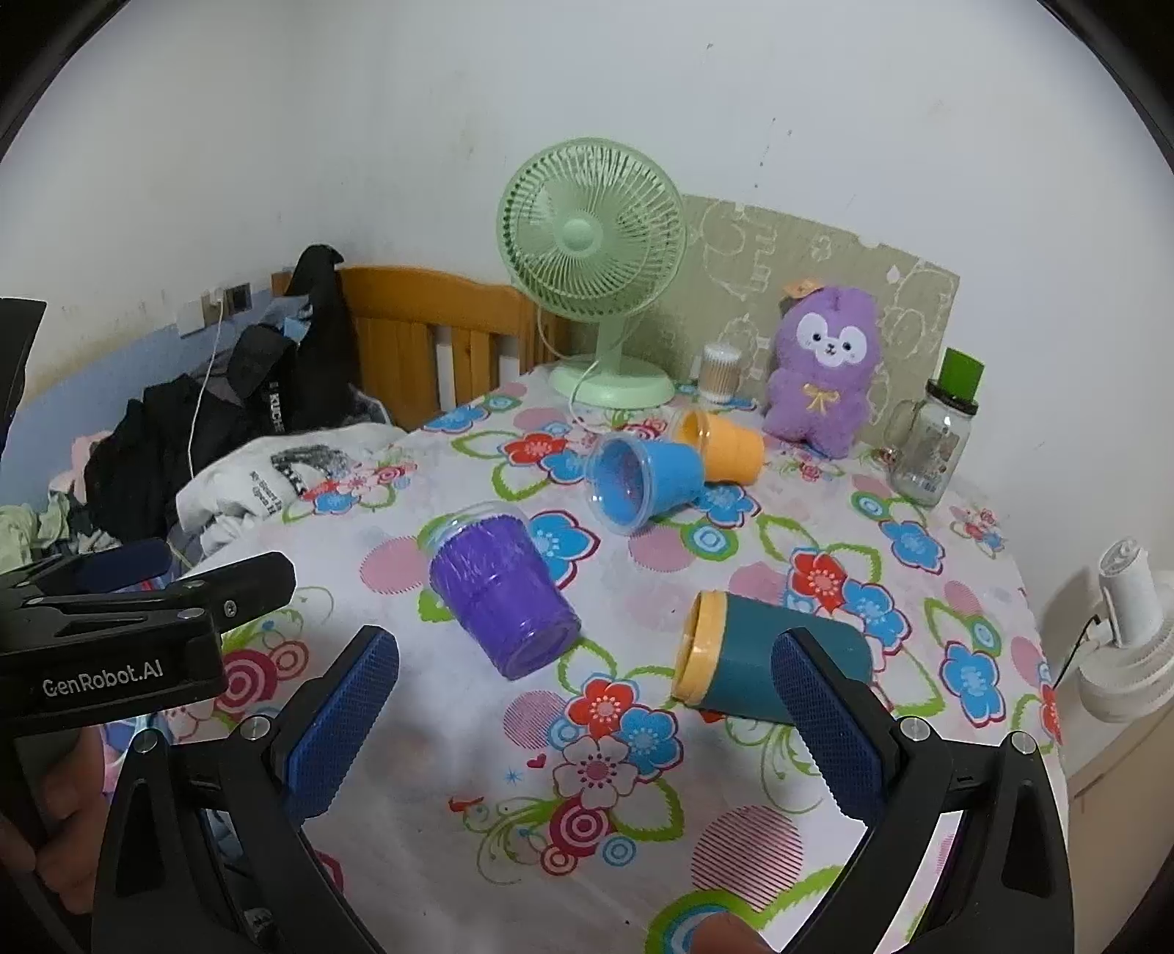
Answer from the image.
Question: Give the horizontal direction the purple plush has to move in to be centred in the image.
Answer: left

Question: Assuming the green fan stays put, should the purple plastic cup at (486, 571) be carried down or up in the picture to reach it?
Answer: up

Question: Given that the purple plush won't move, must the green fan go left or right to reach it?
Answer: right

